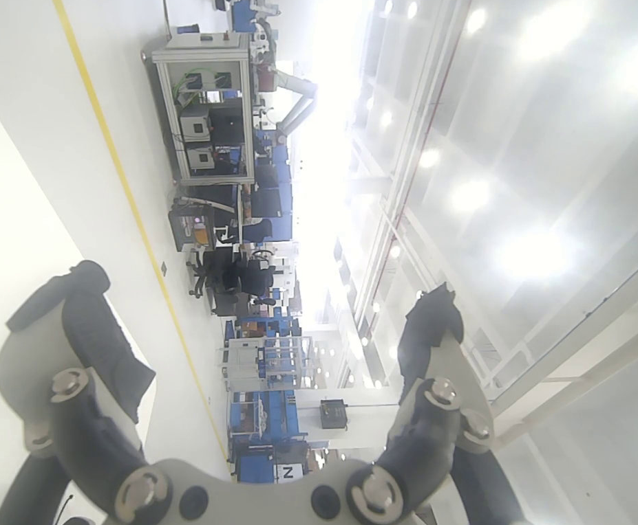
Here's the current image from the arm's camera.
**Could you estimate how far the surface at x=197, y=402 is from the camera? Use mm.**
The depth is 3552 millimeters.

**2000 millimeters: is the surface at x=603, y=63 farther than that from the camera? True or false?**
true

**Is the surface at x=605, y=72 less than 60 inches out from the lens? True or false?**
false

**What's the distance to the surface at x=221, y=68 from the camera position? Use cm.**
Roughly 287.0 centimeters from the viewpoint.

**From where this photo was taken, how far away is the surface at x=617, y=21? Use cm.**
Estimated at 345.1 centimeters.

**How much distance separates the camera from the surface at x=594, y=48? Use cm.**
361.8 centimeters.

